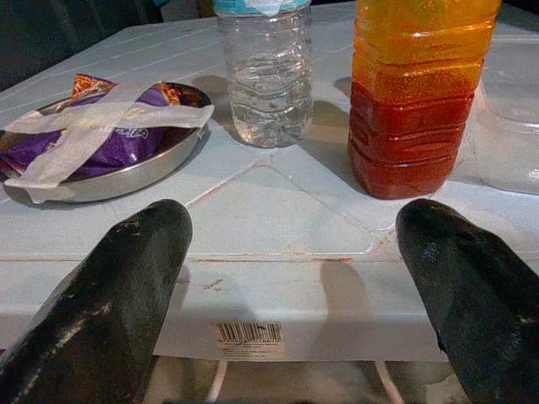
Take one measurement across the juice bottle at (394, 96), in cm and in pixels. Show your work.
Actual span ≈ 5.9 cm
Opposite edges: (351, 94), (473, 101)
Span in the image = √((473 - 351)² + (101 - 94)²) = 122 px
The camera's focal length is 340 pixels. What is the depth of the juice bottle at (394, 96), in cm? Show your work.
Distance from the camera = focal length · actual span / span in the image = 340 · 5.9 / 122 = 16.4 cm
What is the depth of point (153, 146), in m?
0.234
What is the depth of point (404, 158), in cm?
17.8
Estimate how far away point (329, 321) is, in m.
0.143
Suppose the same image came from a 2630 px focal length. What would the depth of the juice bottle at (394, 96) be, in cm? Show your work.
Distance from the camera = focal length · actual span / span in the image = 2630 · 5.9 / 122 = 127.2 cm
